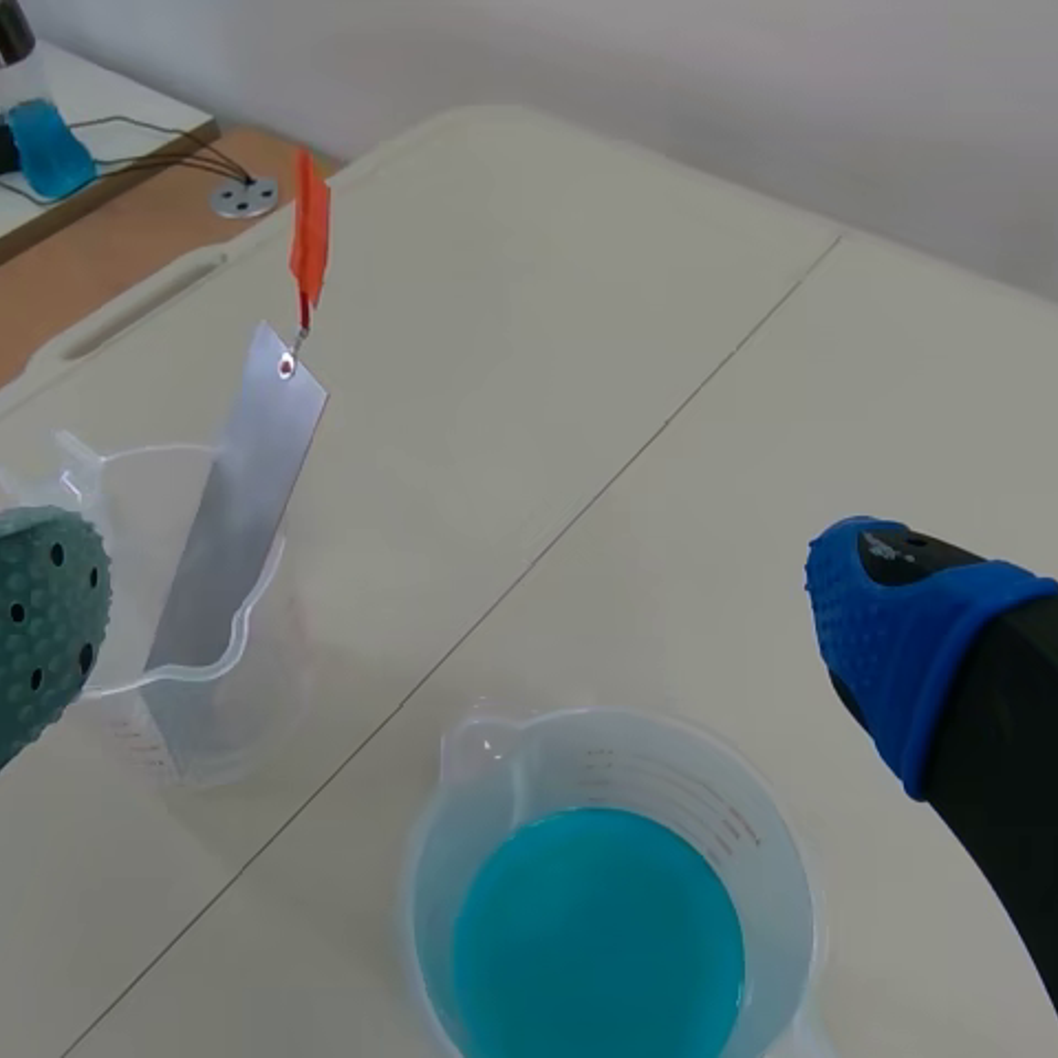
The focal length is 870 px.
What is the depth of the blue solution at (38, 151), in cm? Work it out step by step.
True size ≈ 6.0 cm
Endpoints: (20, 161), (73, 135)
Apparent size = √((73 − 20)² + (161 − 135)²) = 59 px
Depth = focal length × true size ÷ apparent size = 870 × 6.0 ÷ 59 = 88.5 cm
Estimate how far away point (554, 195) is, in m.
0.500
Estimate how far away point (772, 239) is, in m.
0.466
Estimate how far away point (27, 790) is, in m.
0.305
